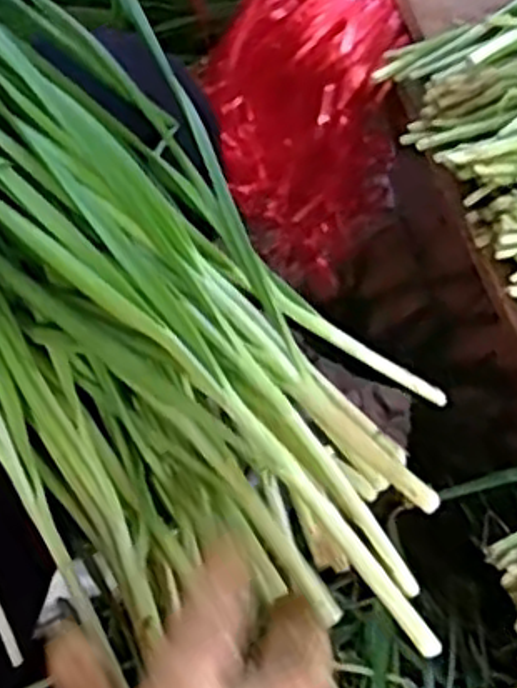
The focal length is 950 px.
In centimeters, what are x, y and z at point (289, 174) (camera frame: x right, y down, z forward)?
(1.8, -10.3, 57.5)

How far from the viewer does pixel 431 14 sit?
499mm

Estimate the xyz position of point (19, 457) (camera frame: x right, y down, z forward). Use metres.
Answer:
(-0.085, 0.040, 0.334)

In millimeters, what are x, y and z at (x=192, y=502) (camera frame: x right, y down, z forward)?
(-24, 56, 336)

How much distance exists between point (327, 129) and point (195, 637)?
0.329 m

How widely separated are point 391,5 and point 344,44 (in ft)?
0.112

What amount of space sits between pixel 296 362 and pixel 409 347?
55.5 cm

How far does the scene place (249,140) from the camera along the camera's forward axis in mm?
562

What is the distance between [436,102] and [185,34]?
362mm

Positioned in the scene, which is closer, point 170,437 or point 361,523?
point 361,523

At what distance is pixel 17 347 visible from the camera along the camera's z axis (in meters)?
0.338

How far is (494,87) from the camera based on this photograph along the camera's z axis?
460mm

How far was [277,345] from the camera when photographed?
310 millimetres

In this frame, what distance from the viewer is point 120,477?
0.337m

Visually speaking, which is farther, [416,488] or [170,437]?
[170,437]

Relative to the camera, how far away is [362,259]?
0.864 meters

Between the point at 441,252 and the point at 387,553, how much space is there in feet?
2.024

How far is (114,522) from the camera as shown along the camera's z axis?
32.1cm

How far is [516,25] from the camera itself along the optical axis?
46.1cm

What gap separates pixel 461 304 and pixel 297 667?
62.9cm
